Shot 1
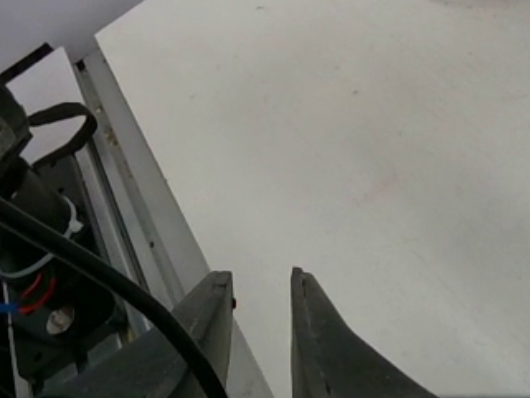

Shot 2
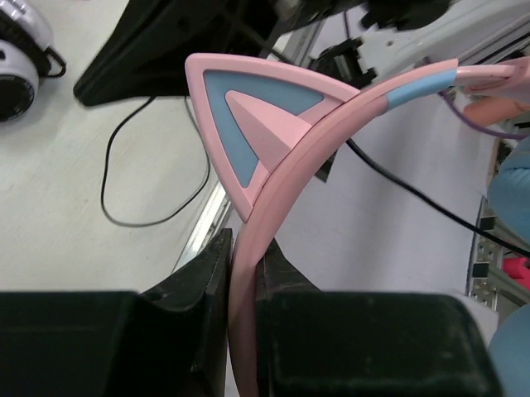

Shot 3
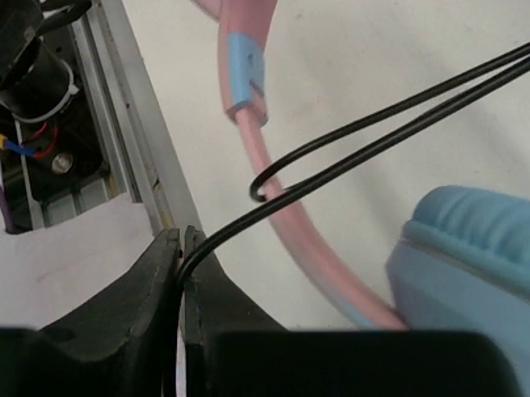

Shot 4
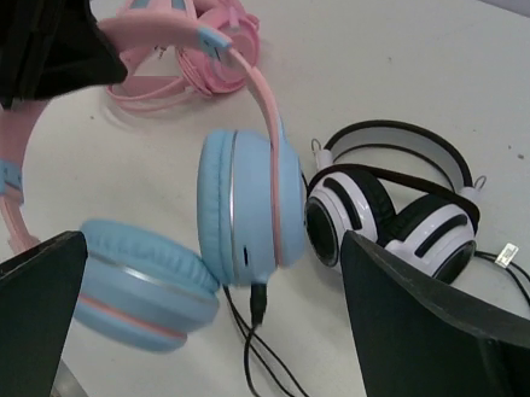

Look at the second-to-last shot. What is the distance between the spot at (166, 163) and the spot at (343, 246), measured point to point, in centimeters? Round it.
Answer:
15 centimetres
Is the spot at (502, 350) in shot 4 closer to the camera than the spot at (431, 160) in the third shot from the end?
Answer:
yes
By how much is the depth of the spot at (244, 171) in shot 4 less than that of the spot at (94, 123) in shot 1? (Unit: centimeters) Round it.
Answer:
22 centimetres
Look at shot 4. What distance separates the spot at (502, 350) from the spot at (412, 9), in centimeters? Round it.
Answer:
70 centimetres
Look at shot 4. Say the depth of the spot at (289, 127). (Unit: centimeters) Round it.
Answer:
58 centimetres
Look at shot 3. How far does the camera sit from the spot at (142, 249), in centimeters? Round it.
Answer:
37 centimetres
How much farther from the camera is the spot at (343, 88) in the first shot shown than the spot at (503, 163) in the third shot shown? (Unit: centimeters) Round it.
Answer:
9 centimetres
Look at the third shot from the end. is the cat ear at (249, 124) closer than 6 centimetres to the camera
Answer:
no
